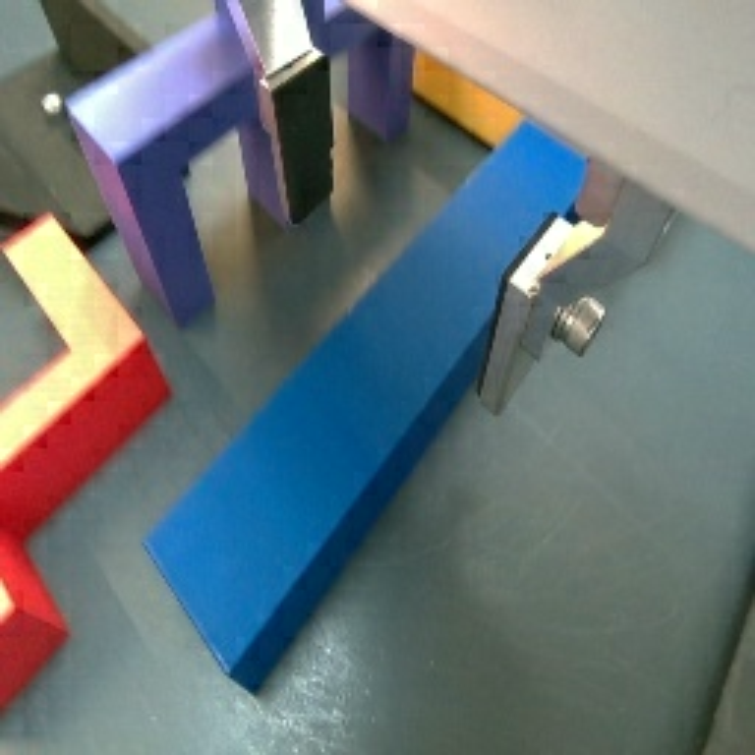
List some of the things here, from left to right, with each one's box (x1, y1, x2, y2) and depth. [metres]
- red block: [0, 215, 168, 540], 0.153 m
- black metal bracket: [0, 0, 147, 242], 0.231 m
- purple block: [68, 15, 286, 324], 0.149 m
- blue rectangular block: [145, 124, 584, 690], 0.127 m
- yellow block: [413, 53, 522, 147], 0.248 m

